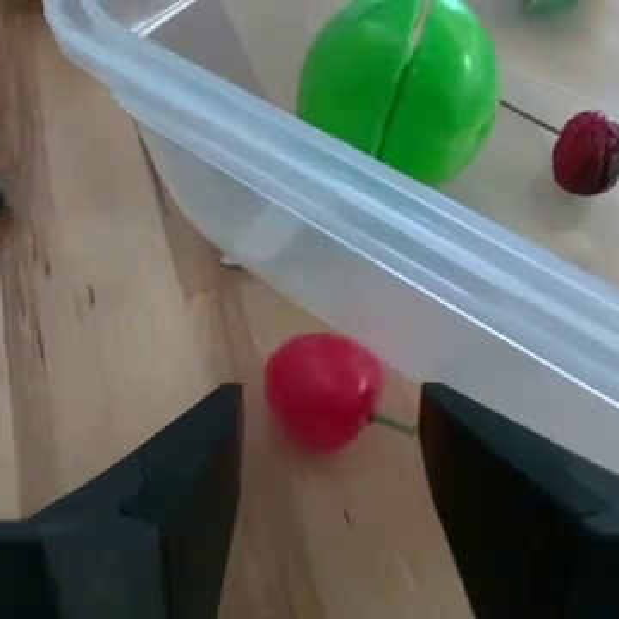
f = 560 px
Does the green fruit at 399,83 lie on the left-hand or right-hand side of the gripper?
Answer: right
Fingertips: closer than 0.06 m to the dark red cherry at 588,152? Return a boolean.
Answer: false
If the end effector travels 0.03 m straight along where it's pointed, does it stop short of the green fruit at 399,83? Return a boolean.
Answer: true
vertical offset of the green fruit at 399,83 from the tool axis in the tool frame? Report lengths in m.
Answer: 0.060 m up
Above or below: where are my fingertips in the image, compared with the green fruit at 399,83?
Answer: below
